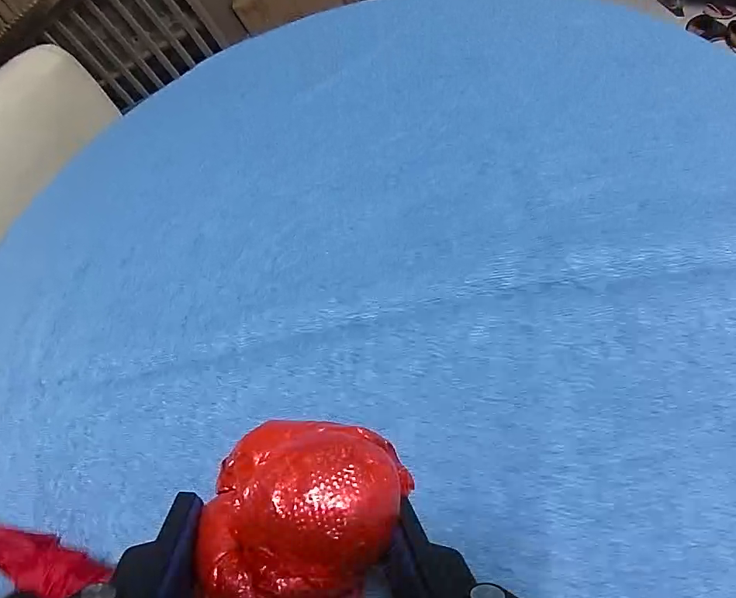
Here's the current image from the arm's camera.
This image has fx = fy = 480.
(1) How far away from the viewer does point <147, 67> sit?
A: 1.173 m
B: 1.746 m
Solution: B: 1.746 m
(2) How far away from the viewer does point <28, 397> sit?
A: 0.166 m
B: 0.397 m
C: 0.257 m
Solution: C: 0.257 m
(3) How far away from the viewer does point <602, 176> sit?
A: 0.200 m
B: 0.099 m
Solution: A: 0.200 m
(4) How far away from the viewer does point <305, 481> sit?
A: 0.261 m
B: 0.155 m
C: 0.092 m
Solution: C: 0.092 m
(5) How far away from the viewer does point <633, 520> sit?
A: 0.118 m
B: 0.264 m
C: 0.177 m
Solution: A: 0.118 m
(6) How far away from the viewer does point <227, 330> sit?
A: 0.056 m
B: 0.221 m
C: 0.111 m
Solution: B: 0.221 m
